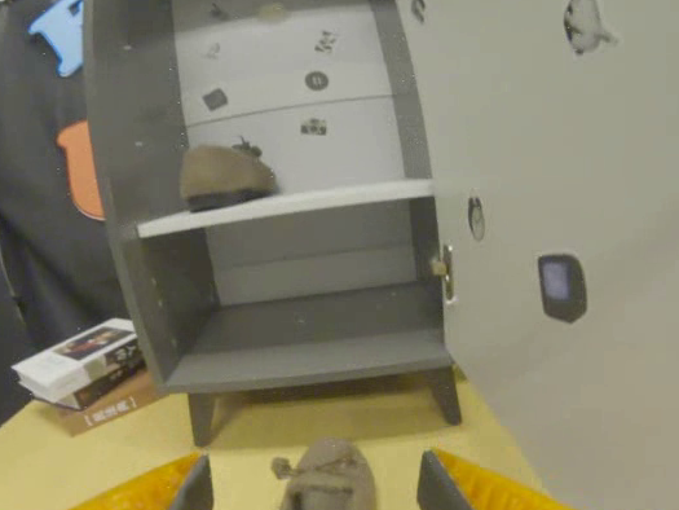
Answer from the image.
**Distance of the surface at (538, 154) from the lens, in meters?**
0.216 m.

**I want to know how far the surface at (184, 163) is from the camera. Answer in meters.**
0.460 m.

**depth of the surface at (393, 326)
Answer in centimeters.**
53.5 cm.

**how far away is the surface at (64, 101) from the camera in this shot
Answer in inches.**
32.0 in.

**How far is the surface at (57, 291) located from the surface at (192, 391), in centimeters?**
70.5 cm.

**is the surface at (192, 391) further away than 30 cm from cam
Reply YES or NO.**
YES.

